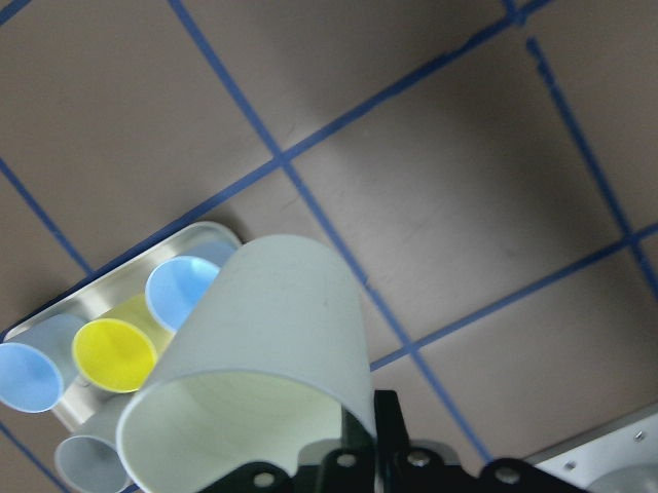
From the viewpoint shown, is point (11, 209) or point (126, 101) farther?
point (11, 209)

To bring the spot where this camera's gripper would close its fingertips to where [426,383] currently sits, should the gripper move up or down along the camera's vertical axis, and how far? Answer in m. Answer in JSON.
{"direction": "down", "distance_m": 0.089}

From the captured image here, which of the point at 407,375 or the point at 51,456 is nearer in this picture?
the point at 407,375

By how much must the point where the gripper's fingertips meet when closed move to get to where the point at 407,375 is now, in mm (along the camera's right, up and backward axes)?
(69, -79, -353)

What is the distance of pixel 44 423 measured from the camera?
556 mm

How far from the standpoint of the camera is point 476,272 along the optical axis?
0.472 m

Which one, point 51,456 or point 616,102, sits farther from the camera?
point 51,456

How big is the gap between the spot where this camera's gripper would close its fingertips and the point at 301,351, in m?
0.042

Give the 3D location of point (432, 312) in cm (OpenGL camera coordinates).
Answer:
(10.3, -6.6, -48.9)

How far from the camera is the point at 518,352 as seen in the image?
497 millimetres

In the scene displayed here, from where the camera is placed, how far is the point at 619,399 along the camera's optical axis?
0.506m

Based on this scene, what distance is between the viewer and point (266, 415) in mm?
194

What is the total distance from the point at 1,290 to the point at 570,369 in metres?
0.608

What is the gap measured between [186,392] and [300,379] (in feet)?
0.228

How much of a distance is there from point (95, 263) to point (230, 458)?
0.382 metres

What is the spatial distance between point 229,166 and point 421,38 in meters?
0.206

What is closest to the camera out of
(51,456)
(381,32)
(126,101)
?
(381,32)

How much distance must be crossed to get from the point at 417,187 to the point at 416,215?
27 millimetres

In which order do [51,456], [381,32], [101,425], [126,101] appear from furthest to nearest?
[51,456], [101,425], [126,101], [381,32]

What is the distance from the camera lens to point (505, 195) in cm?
44.7

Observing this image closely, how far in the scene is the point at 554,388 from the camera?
50.7 centimetres

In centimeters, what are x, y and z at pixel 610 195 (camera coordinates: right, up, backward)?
(25.8, 4.9, -44.1)

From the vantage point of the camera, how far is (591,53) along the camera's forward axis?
40.5 cm

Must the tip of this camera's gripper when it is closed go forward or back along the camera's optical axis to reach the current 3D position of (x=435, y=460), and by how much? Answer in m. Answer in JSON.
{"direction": "back", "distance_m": 0.048}

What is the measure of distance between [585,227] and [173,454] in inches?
16.66

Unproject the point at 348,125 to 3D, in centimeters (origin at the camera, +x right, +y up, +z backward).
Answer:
(1.5, 11.2, -43.5)

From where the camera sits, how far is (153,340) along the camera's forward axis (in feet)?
1.404
